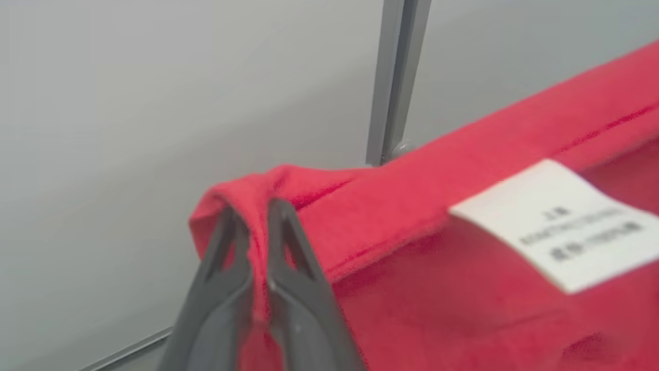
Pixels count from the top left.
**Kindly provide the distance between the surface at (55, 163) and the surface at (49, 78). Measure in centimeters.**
It comes to 8.2 cm.

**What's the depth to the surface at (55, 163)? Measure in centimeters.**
The surface at (55, 163) sits about 35.8 cm away.

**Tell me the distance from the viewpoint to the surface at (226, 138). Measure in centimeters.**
It's roughly 44.2 cm from the lens.

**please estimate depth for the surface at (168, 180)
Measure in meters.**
I'd estimate 0.436 m.

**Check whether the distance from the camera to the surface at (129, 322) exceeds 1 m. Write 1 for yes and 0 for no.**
0

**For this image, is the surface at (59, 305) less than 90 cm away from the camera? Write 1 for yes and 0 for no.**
1

